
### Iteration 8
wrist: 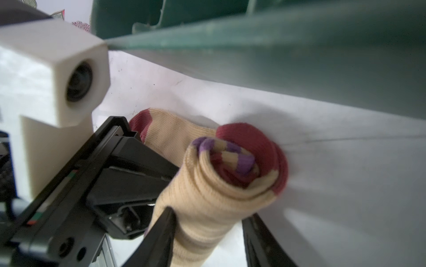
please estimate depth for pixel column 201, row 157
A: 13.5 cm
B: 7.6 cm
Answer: B
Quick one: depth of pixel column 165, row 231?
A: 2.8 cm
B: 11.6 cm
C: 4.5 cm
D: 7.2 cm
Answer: D
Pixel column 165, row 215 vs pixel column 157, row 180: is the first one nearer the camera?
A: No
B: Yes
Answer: B
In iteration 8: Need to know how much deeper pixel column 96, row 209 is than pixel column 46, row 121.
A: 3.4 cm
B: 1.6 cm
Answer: A
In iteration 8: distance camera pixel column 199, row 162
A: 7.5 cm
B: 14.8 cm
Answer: A

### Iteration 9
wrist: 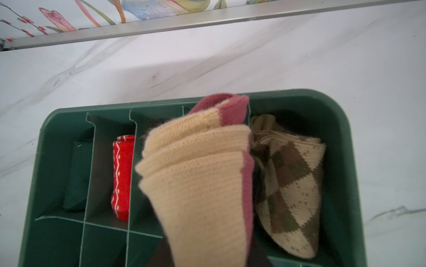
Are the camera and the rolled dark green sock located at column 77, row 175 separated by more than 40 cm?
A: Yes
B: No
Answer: B
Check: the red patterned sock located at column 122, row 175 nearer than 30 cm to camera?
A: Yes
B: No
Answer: A
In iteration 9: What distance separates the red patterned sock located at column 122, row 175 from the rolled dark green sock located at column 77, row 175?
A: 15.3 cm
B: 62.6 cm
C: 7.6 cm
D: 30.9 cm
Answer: C
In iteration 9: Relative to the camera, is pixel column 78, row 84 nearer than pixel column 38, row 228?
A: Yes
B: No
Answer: B
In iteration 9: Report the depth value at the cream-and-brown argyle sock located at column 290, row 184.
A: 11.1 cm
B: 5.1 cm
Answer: A
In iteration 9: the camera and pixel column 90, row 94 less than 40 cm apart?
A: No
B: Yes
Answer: B
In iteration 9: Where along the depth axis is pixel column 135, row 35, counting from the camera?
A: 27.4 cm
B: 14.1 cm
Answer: A
